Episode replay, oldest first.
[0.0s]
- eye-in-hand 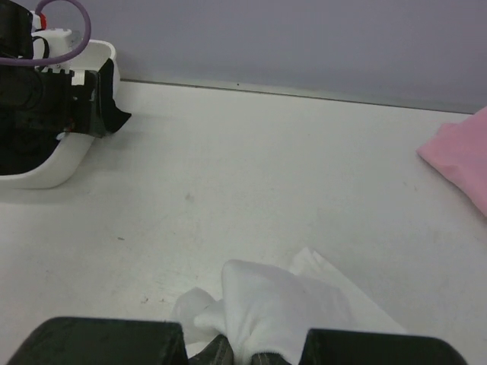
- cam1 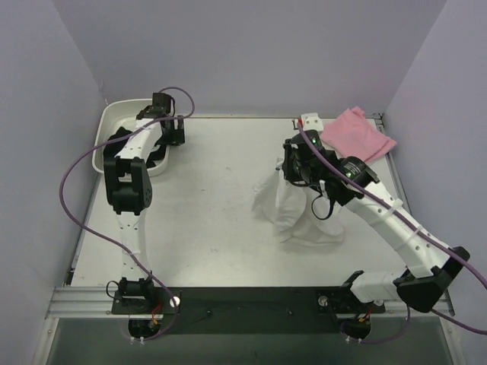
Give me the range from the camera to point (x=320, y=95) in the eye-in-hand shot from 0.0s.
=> 53.9 cm
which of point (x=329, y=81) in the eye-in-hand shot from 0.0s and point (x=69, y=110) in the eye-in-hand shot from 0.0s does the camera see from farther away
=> Point (x=329, y=81) in the eye-in-hand shot from 0.0s
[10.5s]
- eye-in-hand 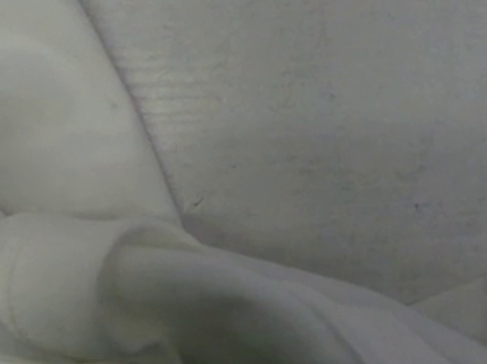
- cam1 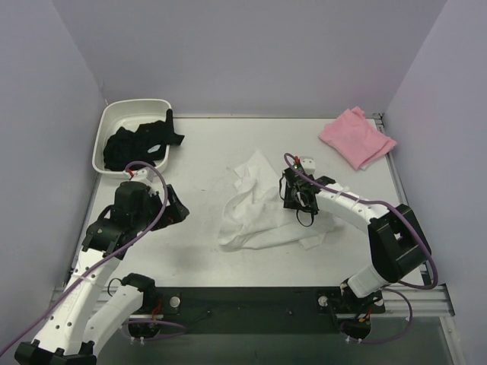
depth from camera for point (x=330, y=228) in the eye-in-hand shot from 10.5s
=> 18.4 cm
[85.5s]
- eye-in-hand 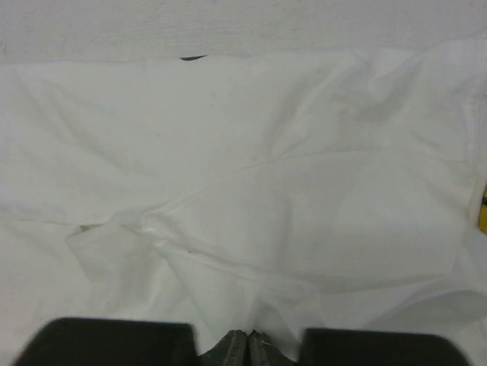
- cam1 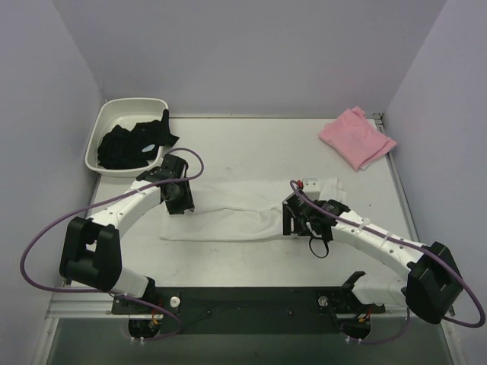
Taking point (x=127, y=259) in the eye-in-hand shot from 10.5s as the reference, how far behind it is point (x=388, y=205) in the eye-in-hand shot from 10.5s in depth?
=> 3.5 cm
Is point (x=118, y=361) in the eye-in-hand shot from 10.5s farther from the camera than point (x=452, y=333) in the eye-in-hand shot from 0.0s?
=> No
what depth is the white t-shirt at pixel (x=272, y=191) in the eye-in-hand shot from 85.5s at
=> 20.9 cm
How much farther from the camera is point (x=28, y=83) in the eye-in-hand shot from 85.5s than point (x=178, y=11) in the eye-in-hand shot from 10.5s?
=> 5.0 cm
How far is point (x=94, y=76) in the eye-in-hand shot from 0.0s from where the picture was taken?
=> 43.1 cm
